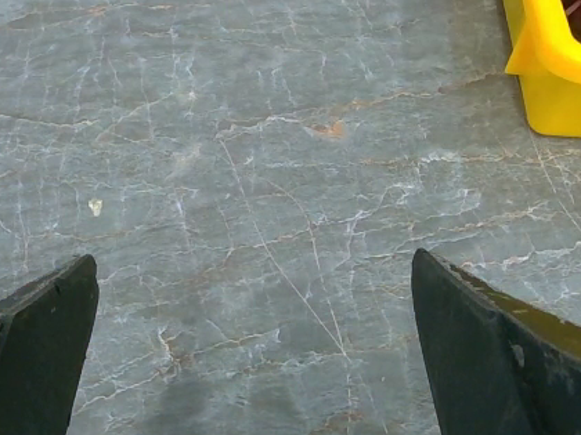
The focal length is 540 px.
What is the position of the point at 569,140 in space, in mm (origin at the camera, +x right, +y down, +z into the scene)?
(143, -40, 285)

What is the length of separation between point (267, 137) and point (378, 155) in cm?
5.8

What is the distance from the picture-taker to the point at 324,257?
247 mm

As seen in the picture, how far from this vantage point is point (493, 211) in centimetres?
26.0

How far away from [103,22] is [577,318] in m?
0.311

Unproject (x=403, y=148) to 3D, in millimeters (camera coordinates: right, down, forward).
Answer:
(58, -36, 281)

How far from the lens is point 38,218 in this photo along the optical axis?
0.257 metres

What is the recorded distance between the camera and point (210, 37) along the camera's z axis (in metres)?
0.329

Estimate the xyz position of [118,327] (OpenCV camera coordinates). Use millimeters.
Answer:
(-73, 47, 228)

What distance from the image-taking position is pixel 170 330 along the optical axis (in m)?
0.227

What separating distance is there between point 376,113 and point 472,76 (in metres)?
0.063

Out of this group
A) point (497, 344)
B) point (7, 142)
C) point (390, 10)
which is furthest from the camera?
point (390, 10)

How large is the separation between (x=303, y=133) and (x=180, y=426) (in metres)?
0.156

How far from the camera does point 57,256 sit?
0.246 metres

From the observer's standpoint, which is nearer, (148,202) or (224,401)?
(224,401)

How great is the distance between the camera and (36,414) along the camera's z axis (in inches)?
4.21

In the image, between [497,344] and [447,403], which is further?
[447,403]

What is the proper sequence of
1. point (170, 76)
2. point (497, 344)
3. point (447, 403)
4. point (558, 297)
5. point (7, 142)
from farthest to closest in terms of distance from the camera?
point (170, 76), point (7, 142), point (558, 297), point (447, 403), point (497, 344)

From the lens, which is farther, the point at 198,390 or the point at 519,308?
the point at 198,390

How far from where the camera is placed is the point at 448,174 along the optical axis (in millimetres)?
272

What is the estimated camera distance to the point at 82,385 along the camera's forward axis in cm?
21.5

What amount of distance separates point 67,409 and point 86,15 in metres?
0.292
